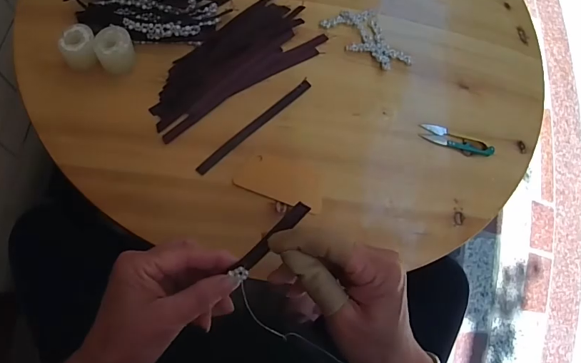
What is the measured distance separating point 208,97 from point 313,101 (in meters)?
0.117

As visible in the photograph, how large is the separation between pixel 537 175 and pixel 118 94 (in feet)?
3.826

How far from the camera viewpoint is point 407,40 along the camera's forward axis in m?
0.542

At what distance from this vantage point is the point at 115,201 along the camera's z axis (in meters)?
0.424

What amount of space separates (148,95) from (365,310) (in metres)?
0.329

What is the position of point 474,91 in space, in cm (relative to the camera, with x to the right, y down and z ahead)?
(24.9, -12.2, 54.4)

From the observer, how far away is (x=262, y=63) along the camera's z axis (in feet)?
1.597

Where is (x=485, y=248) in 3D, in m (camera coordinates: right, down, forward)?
(0.512, 0.167, 1.051)

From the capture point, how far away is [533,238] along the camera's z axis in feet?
3.597

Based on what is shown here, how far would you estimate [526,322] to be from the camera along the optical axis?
102.9cm

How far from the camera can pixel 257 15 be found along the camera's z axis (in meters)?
0.504

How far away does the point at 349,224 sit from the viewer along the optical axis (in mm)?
458

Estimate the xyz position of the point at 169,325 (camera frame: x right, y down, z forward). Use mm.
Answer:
(-76, 91, 260)

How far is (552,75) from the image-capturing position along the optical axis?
4.235 feet

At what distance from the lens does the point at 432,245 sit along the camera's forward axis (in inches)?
18.64

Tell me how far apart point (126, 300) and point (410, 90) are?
41.3 centimetres
